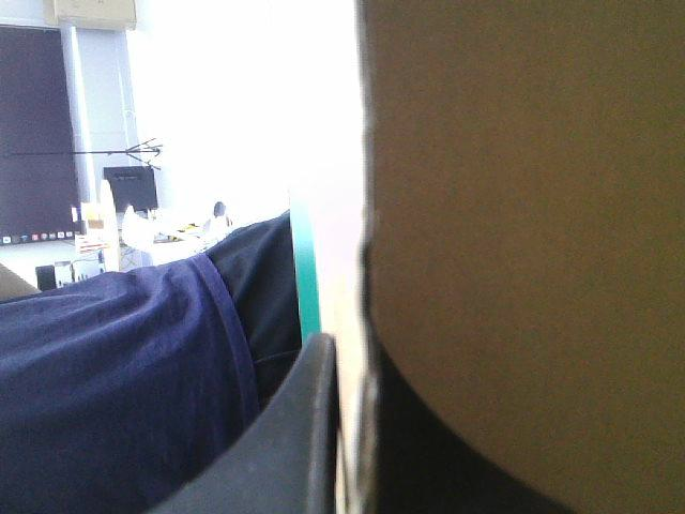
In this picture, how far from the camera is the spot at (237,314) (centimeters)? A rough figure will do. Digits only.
84
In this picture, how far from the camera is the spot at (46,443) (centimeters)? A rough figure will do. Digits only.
54
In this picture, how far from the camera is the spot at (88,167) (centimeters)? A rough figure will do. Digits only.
394
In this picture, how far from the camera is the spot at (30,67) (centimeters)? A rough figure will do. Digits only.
380
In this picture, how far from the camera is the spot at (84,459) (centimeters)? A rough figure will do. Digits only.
54
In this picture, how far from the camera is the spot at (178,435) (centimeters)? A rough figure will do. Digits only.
62
